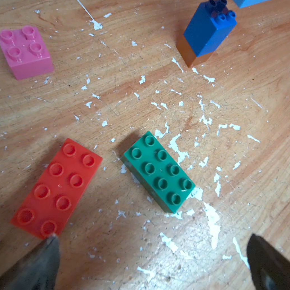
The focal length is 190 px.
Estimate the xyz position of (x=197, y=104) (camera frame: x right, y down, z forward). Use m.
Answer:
(0.062, -0.045, 0.220)

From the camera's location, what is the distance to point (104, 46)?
203 mm

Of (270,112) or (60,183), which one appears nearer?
(60,183)

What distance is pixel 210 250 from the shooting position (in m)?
0.179

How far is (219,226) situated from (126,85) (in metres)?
0.163

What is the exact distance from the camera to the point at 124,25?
0.718ft

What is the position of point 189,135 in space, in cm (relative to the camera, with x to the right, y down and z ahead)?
(4.9, -1.0, 20.6)

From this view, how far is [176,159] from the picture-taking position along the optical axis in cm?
19.4

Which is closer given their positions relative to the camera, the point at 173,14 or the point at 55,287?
the point at 55,287

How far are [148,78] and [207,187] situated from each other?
0.127m

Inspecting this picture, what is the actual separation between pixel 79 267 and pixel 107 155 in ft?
0.273

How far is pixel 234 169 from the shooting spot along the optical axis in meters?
0.211

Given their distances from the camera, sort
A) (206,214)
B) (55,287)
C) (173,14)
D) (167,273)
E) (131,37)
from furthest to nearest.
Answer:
(173,14), (131,37), (206,214), (167,273), (55,287)

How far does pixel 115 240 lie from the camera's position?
159mm

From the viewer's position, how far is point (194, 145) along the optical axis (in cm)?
20.4

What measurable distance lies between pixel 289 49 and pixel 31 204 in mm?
412

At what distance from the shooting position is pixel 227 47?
263mm
